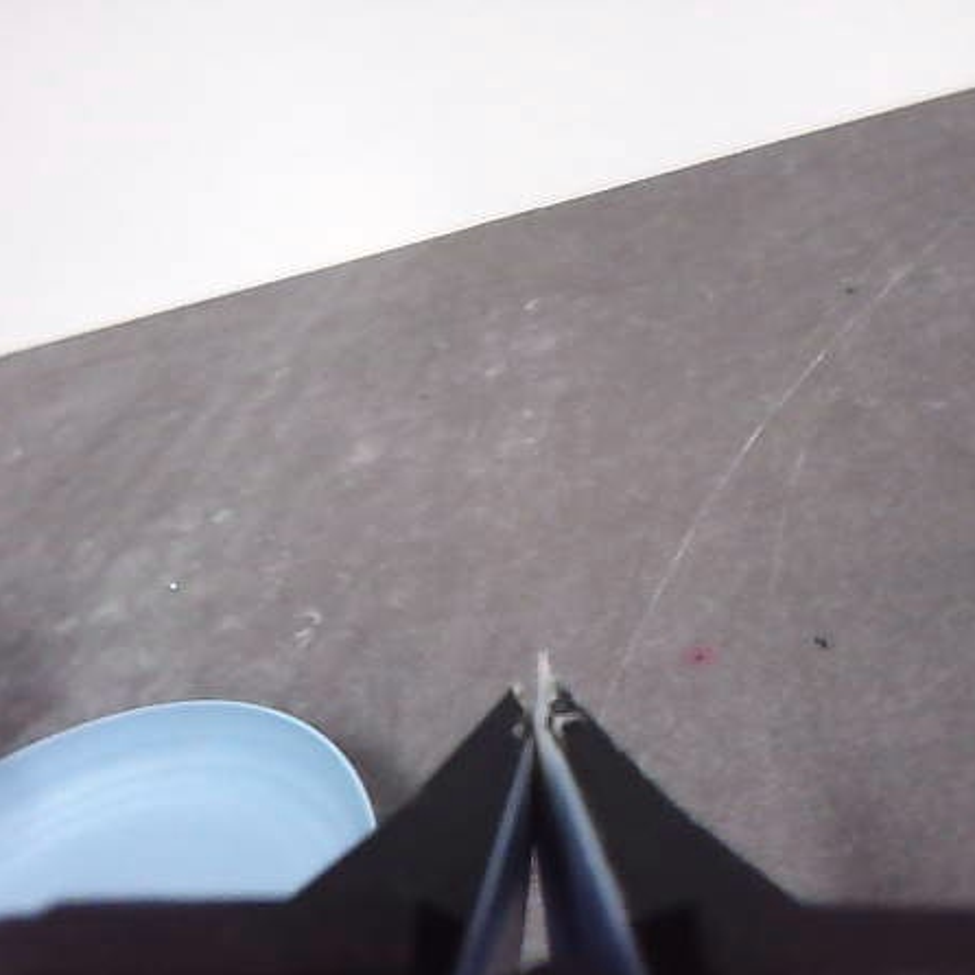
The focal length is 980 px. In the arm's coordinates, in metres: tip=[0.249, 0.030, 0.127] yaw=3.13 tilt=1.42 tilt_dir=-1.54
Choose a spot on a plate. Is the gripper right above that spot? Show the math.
Plate: pixel (86, 855)
Spot straight below the gripper: below the image
Error right in the image ≈ -0.176 m
Error up in the image ≈ 0.112 m
Image right, in the arm's axes = (cos(yaw), sin(yaw)) = (cos(3.13), sin(3.13)) = (-1.000, 0.012)
Image up, in the arm's axes = (-sin(yaw), cos(yaw)) = (-0.012, -1.000)
Move = error right · image right + error up · image up = -0.176 · (-1.000, 0.012) + 0.112 · (-0.012, -1.000) = (0.175, -0.114) m
New position = tip + move = (0.249, 0.030) + (0.175, -0.114) = (0.424, -0.084) m
Length of the move = √(0.175² + (-0.114)²) = 0.209 m
Lined up (within 0.02 m)? 0.209 ≥ 0.02, so no
